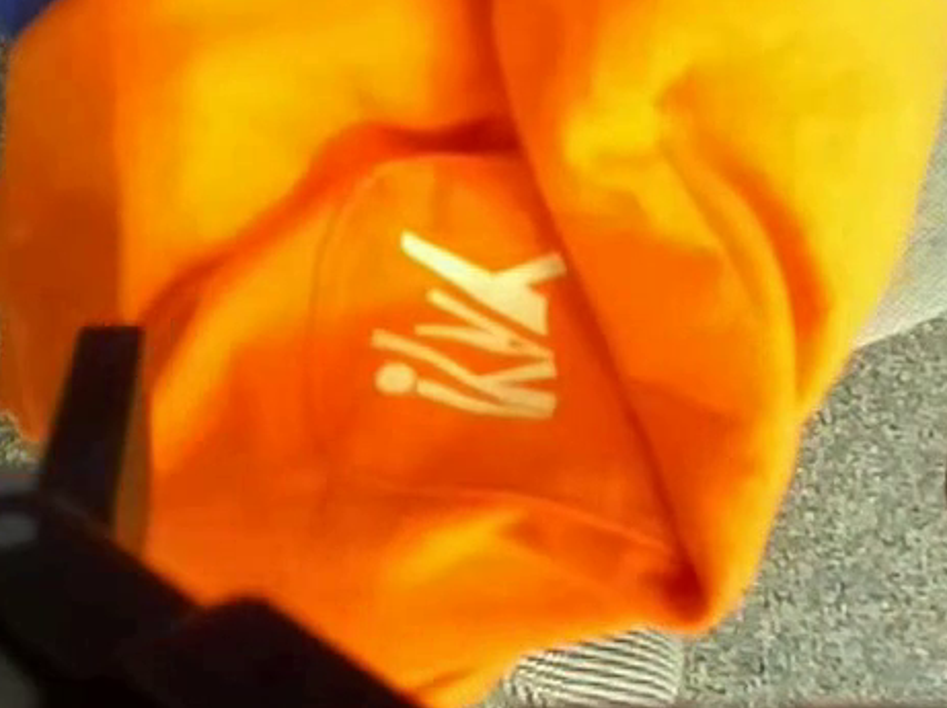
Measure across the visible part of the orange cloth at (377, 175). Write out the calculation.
Real size ≈ 12.4 cm
Edge pixels: (37, 19), (828, 383)
Apparent size = √((828 - 37)² + (383 - 19)²) = 871 px
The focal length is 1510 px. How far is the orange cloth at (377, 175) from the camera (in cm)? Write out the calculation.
Distance from the camera = focal length × real size / apparent size = 1510 × 12.4 / 871 = 21.5 cm
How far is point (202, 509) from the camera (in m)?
0.218
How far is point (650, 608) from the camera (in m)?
0.199
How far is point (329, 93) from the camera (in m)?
0.218
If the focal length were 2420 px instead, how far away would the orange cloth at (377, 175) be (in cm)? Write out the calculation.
Distance from the camera = focal length × real size / apparent size = 2420 × 12.4 / 871 = 34.5 cm
